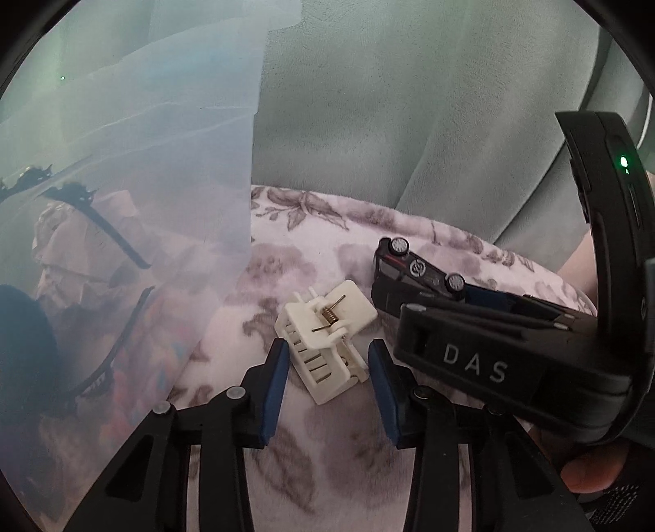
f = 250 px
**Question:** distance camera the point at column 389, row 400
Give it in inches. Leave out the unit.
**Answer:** 3.0

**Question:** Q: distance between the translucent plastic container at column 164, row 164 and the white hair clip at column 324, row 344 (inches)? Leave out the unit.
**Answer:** 3.9

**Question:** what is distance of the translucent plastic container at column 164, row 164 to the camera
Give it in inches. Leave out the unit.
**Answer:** 2.3

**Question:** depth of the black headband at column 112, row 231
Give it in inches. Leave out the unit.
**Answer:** 1.9

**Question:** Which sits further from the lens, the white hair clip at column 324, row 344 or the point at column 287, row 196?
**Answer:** point at column 287, row 196

